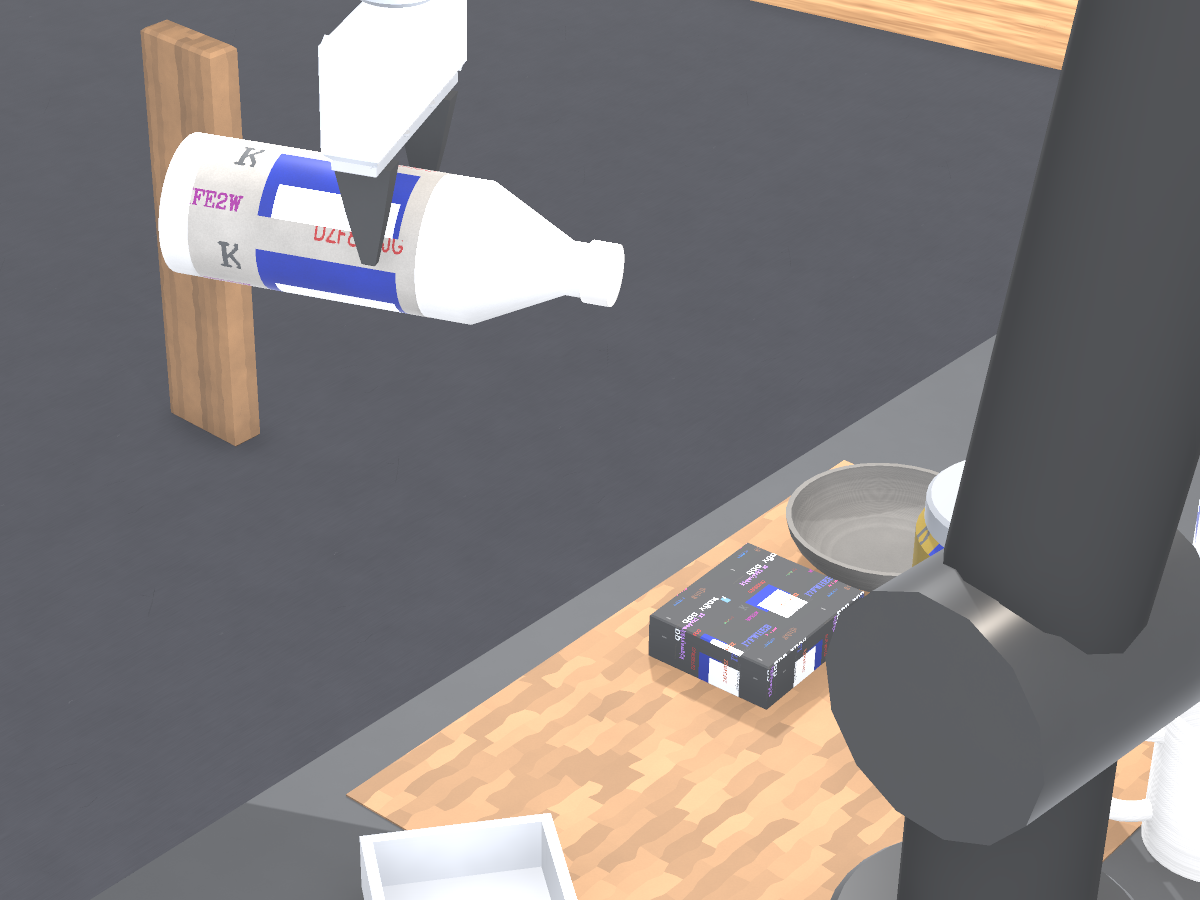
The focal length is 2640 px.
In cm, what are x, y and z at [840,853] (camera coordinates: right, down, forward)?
(11.2, 18.8, 123.3)

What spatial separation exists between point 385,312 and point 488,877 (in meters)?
2.14

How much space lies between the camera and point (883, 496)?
4.831 ft

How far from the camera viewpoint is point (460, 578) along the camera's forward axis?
2.80 m

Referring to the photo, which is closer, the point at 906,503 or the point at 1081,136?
the point at 1081,136

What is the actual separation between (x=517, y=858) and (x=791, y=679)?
197mm

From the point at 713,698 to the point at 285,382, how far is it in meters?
1.88

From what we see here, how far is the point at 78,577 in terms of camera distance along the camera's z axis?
2794mm

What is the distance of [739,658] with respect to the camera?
1.32 metres

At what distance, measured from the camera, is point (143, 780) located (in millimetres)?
2505

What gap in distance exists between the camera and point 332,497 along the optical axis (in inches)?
115.60

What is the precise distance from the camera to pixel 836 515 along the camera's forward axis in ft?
4.80

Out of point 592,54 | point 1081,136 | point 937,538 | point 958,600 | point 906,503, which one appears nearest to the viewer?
point 1081,136

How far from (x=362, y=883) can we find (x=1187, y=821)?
0.38 meters

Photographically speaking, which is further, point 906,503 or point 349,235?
point 906,503

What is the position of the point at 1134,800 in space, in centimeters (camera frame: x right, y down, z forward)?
(24.9, 16.3, 123.2)

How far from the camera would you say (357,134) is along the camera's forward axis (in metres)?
1.17

